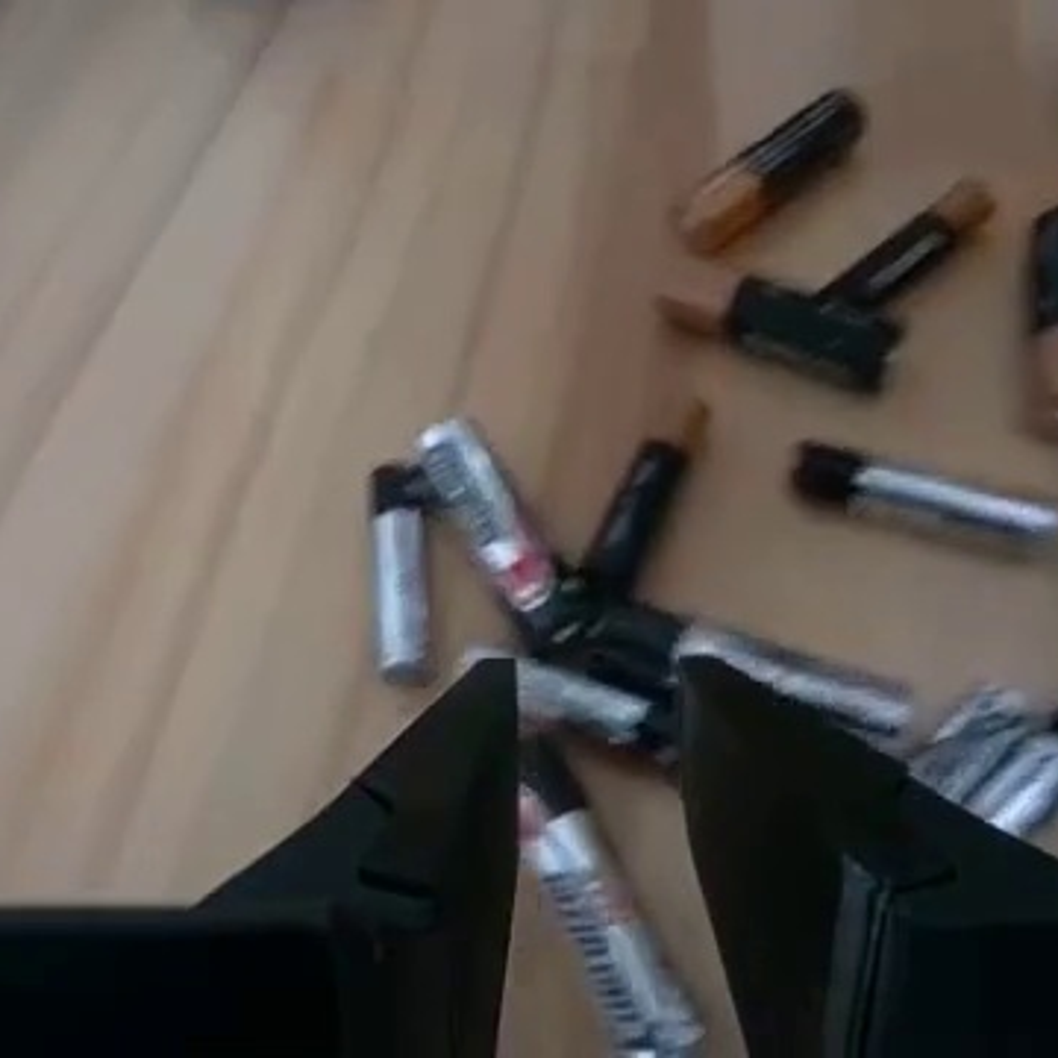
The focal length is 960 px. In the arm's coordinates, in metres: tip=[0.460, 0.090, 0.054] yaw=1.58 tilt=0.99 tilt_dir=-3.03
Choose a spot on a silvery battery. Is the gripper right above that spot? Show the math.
Silvery battery: pixel (577, 880)
Spot straight below the gripper: (609, 828)
Error right in the picture: about -0.005 m
Error up in the picture: about -0.008 m
Picture right, in the arm's axes = (cos(yaw), sin(yaw)) = (cos(1.58), sin(1.58)) = (-0.009, 1.000)
Picture up, in the arm's axes = (-sin(yaw), cos(yaw)) = (-1.000, -0.009)
Move = error right * picture right + error up * picture up = -0.005 * (-0.009, 1.000) + (-0.008) * (-1.000, -0.009) = (0.008, -0.005) m
New position = tip + move = (0.460, 0.090) + (0.008, -0.005) = (0.468, 0.085) m
Distance to move = sqrt(0.008^2 + (-0.005)^2) = 0.009 m
Lined up (within 0.02 m)? 0.009 < 0.02, so yes
